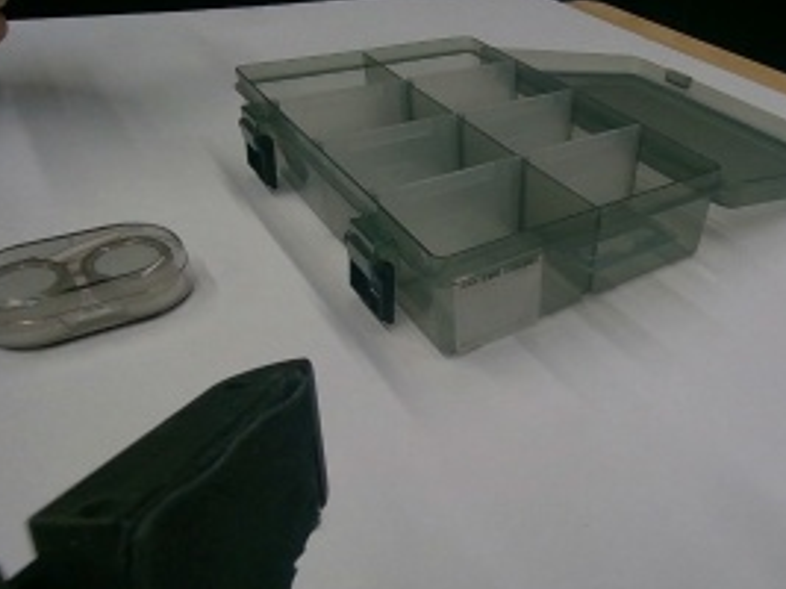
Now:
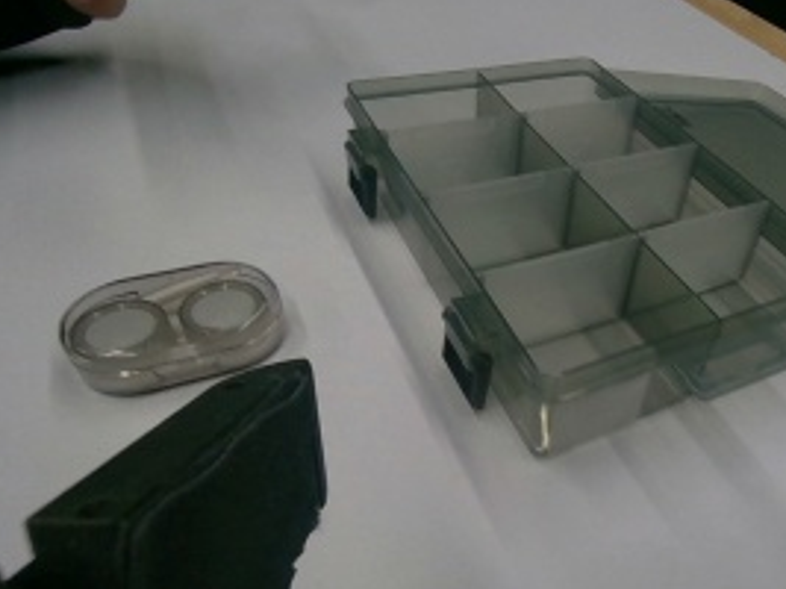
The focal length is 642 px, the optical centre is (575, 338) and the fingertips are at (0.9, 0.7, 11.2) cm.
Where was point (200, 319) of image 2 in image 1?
[103, 270]
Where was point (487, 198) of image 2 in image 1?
[380, 143]
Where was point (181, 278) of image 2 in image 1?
[81, 239]
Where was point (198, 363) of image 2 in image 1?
[106, 312]
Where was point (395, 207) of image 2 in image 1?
[296, 177]
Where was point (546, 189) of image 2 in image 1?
[434, 132]
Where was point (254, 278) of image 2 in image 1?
[158, 235]
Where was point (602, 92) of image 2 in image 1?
[483, 62]
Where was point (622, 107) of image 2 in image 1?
[503, 70]
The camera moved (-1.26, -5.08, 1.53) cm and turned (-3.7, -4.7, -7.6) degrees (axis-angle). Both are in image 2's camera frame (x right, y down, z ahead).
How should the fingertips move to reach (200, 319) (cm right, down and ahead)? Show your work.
Match in image 1: (103, 270)
Lens distortion: small
Without the rotation = (103, 270) rotated by (3.7, 4.7, 7.6) degrees = (190, 177)
Disparity in y = 177 - 319 = -142 px
Pixels from centre = 177 - 338 = -161 px
Depth = (focal length * move down - pixels from centre * move ahead) / disparity = (642 * (-5.08) - (-161) * 1.53) / (-142) = (-3261.36 - (-246.33)) / (-142) = -3015.03 / (-142) = 21.2 cm
Right of the camera = (x - centre x) * depth / focal length = (200 - 575) * 21.2 / 642 = -12.4 cm
Down from the camera = (y - centre y) * depth / focal length = (319 - 338) * 21.2 / 642 = -0.6 cm
Offset = (right, down, depth) - fingertips = (-12.4, -0.6, 21.2) - (0.9, 0.7, 11.2) = (-13.3, -1.3, 10.0) cm
Between the fingers? no
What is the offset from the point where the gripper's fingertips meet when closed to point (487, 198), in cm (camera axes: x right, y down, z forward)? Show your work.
Match in image 1: (380, 143)
Lens distortion: small
Without the rotation = (380, 143) rotated by (3.7, 4.7, 7.6) degrees = (462, 80)
Disparity in y = 80 - 198 = -118 px
Pixels from centre = 80 - 338 = -258 px
Depth = (focal length * move down - pixels from centre * move ahead) / disparity = (642 * (-5.08) - (-258) * 1.53) / (-118) = (-3261.36 - (-394.74)) / (-118) = -2866.62 / (-118) = 24.3 cm
Right of the camera = (x - centre x) * depth / focal length = (487 - 575) * 24.3 / 642 = -3.3 cm
Down from the camera = (y - centre y) * depth / focal length = (198 - 338) * 24.3 / 642 = -5.3 cm
Offset = (right, down, depth) - fingertips = (-3.3, -5.3, 24.3) - (0.9, 0.7, 11.2) = (-4.2, -6.0, 13.1) cm
Between the fingers? no
